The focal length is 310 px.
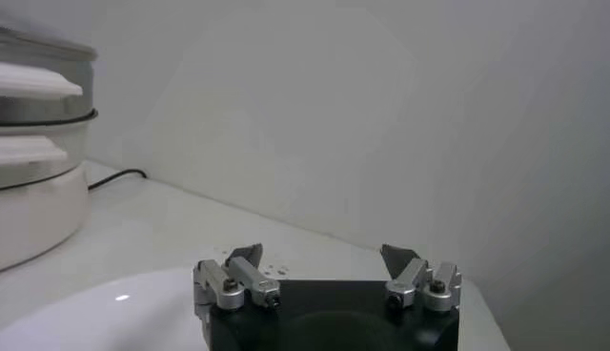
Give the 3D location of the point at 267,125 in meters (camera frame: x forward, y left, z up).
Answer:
(0.529, 0.070, 0.087)

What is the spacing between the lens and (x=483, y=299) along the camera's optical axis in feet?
1.498

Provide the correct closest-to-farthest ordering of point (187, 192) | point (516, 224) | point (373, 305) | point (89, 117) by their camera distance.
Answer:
point (373, 305), point (89, 117), point (516, 224), point (187, 192)

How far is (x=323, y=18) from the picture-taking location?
0.467 meters

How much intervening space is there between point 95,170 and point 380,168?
0.552m

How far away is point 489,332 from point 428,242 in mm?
152

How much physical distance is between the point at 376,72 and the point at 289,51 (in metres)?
0.142

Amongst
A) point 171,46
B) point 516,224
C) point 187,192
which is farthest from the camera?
point 187,192

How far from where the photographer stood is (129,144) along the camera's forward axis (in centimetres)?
61.8

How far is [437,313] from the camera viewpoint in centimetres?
14.3

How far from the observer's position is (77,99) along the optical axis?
1.062ft

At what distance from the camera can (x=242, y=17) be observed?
1.661 feet

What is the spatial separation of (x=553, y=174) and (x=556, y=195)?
0.032 metres

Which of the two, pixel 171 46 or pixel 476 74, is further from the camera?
pixel 171 46

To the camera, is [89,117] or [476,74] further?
[476,74]

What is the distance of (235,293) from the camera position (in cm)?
13.8

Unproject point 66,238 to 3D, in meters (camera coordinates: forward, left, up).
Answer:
(0.367, 0.288, -0.074)

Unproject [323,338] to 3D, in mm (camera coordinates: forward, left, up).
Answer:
(122, -6, -63)

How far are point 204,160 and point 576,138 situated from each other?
580 mm

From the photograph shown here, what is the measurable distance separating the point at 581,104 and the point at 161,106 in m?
0.658

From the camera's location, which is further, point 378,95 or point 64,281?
point 378,95

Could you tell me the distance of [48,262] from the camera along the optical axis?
33.1 cm

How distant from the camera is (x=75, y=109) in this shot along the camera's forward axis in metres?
0.325
